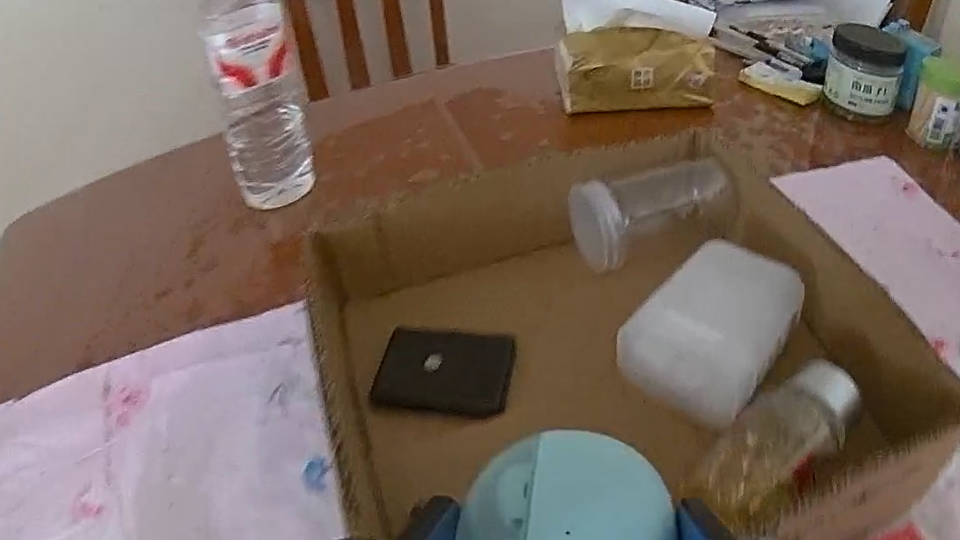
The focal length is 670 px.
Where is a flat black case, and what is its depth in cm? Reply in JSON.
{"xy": [445, 371], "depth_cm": 32.9}
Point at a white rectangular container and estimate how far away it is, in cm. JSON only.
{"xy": [711, 331], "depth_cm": 29.0}
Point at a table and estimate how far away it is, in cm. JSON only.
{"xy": [130, 202], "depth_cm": 49.5}
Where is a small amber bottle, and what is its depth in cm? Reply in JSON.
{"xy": [782, 438], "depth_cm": 26.5}
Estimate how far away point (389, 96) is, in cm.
58.7
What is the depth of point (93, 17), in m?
0.849
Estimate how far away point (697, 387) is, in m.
0.297
